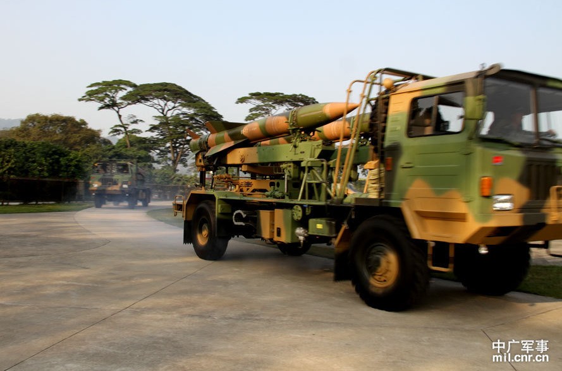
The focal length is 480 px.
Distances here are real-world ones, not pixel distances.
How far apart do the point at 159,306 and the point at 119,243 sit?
631 cm

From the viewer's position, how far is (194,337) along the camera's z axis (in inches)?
185

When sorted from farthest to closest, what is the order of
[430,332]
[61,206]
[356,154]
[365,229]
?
[61,206], [356,154], [365,229], [430,332]

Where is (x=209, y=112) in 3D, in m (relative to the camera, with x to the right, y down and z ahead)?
(-5.84, -5.97, 39.56)

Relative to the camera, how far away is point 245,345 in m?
4.49

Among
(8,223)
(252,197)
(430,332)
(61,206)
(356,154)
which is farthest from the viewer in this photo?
(61,206)

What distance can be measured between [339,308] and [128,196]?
2247 cm

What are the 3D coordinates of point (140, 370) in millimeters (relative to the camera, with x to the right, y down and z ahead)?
(-1120, 1481, 3865)

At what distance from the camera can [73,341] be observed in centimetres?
453

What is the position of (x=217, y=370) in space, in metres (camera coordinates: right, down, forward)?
(-0.51, 1.49, 3.88)

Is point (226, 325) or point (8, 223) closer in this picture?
point (226, 325)

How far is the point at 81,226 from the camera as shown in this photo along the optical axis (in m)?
15.4

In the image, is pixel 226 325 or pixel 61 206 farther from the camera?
pixel 61 206

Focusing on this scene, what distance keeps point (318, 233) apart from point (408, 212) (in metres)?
1.68

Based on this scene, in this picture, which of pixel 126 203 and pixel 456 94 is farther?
pixel 126 203

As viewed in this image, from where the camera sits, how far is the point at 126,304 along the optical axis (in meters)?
5.97

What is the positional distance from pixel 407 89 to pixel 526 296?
344 centimetres

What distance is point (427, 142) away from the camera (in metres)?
5.58

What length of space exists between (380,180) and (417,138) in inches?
29.0

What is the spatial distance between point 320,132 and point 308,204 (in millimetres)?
1700

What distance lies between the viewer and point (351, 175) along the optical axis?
724 centimetres

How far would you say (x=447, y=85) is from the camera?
17.8 feet

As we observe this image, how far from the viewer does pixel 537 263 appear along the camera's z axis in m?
9.27
